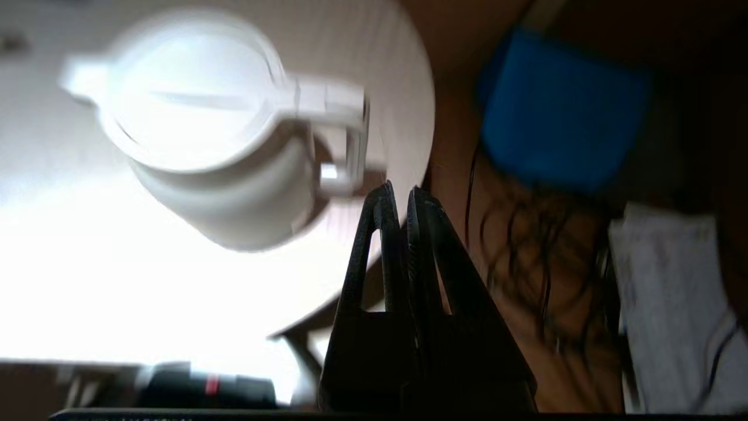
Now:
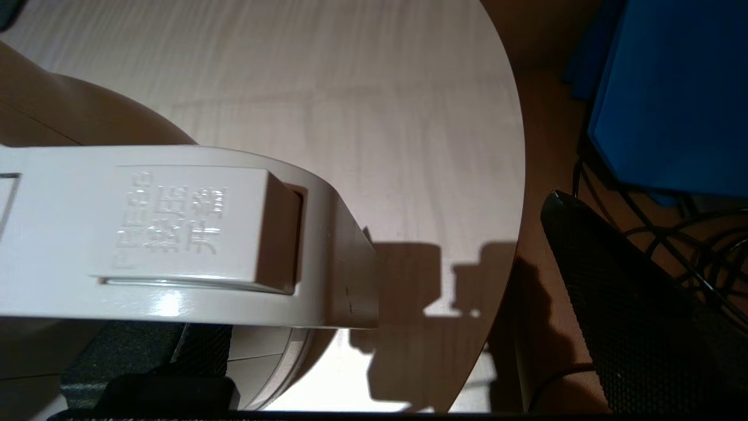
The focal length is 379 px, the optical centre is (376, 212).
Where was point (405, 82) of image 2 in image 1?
[366, 78]
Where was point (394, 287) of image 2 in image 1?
[356, 184]
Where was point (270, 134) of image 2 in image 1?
hidden
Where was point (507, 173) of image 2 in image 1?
[417, 131]
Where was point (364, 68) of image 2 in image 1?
[342, 68]
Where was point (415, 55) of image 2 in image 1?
[372, 64]
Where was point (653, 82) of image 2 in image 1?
[516, 98]
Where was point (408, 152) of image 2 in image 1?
[366, 116]
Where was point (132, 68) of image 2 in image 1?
hidden
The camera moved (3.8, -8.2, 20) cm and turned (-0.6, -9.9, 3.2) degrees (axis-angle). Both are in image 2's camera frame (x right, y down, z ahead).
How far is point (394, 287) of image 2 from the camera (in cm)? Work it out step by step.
In image 1: (356, 184)
Lens distortion: small
With the camera's turn undone = (356, 184) rotated by (0.6, 9.9, -3.2) degrees = (420, 179)
Shift in y = 179 - 287 = -108 px
Pixels from centre = 179 - 212 = -33 px
Depth = (focal length * move down - pixels from centre * move ahead) / shift = (379 * (-8.2) - (-33) * 20) / (-108) = (-3107.8 - (-660)) / (-108) = -2447.8 / (-108) = 22.7 cm
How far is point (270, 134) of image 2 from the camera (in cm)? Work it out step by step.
In image 1: hidden, so can't triangulate
Depth by eye: about 27.2 cm
